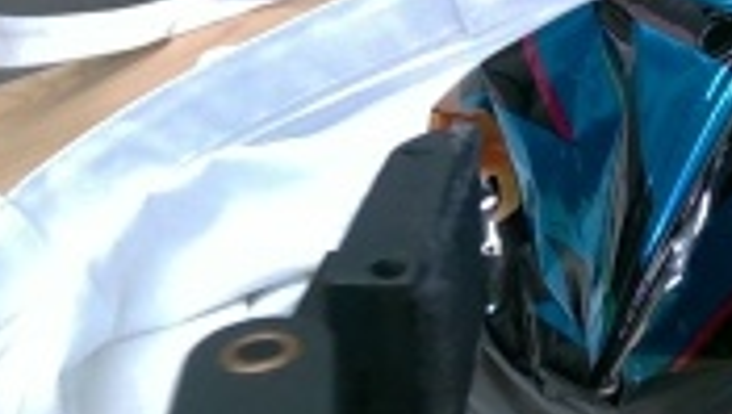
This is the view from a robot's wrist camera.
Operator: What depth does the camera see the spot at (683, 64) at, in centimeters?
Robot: Somewhere near 9 centimeters.
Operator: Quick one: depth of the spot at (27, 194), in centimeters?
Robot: Approximately 27 centimeters.
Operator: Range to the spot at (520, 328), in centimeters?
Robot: The camera is 14 centimeters from the spot at (520, 328).
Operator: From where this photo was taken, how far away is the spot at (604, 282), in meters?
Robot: The camera is 0.11 meters from the spot at (604, 282).
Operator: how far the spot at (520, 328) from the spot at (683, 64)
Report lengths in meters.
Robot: I get 0.06 meters.
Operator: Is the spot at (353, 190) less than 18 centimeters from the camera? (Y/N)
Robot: N
